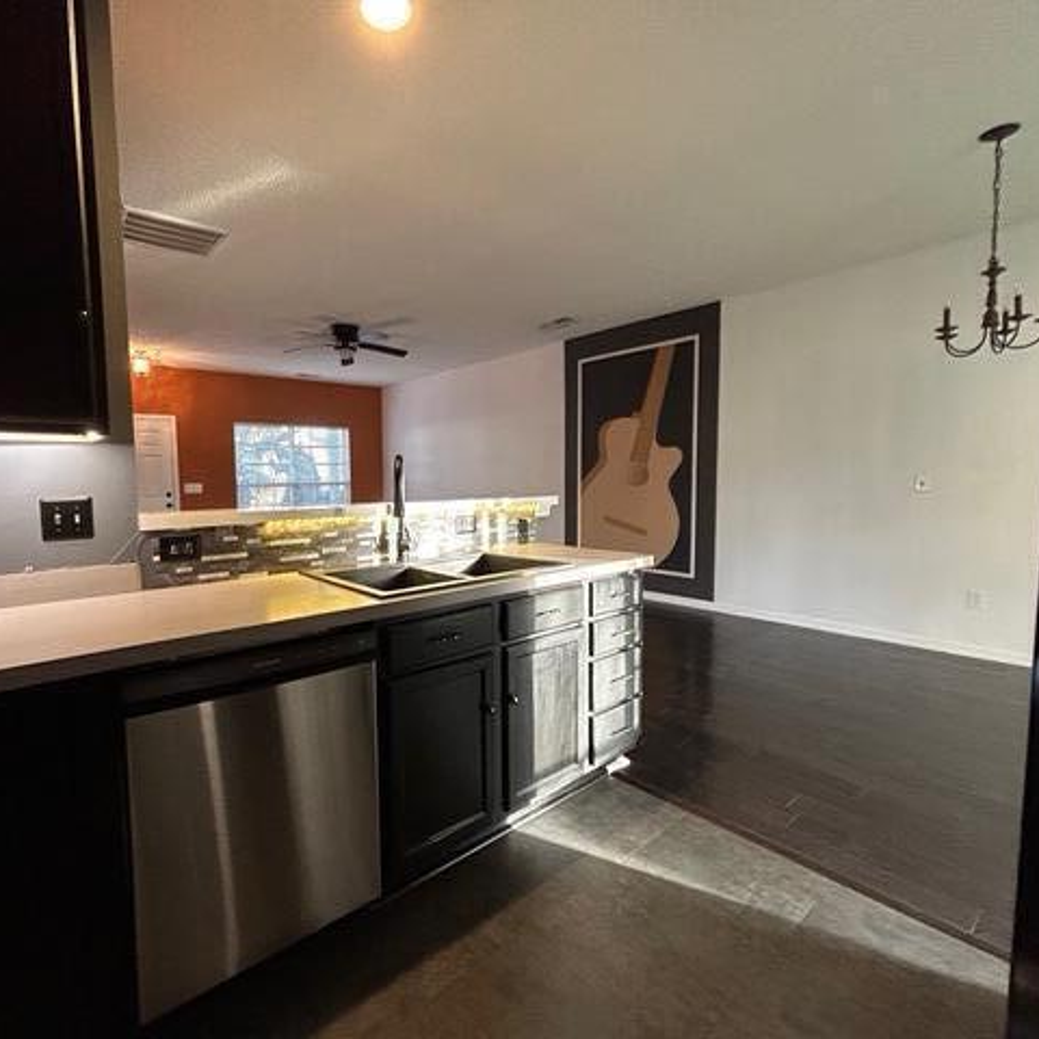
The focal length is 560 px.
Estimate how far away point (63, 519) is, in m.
1.615
